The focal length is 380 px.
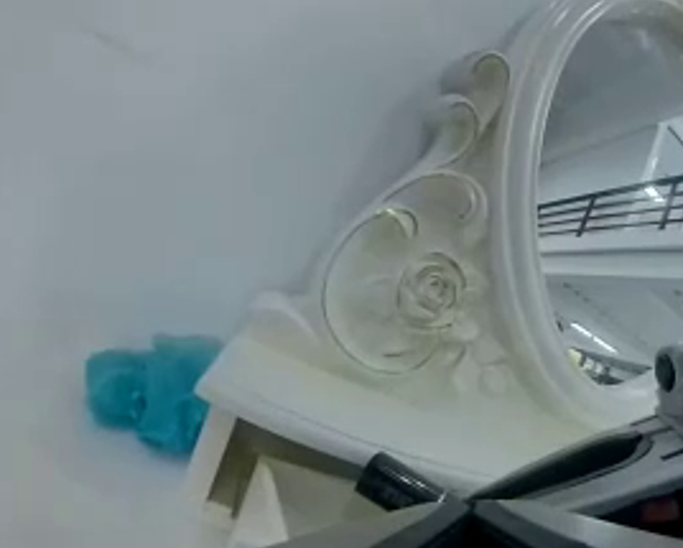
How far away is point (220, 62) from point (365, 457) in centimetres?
30.7

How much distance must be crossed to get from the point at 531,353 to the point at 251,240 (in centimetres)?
25.9

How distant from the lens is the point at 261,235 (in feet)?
1.012

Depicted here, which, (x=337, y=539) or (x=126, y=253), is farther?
(x=126, y=253)

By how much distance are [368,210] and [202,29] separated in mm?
205

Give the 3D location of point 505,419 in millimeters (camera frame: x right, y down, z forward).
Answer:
(152, 140, 327)

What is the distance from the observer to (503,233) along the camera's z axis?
311 millimetres

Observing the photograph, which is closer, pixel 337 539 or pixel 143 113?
pixel 337 539

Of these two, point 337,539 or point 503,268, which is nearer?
point 337,539

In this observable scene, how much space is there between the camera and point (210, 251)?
302 millimetres

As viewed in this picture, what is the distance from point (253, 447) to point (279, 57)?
286mm

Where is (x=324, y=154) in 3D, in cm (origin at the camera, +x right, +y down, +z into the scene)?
(-1.5, -9.5, 31.4)

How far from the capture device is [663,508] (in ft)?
0.278

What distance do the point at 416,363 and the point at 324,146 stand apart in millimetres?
190

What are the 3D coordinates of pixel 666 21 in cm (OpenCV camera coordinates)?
(42.8, -39.4, 38.0)

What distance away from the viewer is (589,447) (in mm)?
132

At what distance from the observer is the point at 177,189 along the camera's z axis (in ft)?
0.976

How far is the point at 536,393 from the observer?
0.326 metres

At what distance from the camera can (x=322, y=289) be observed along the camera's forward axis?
294 millimetres

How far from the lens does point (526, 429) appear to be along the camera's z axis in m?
0.332

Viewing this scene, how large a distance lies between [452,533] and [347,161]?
0.942 ft
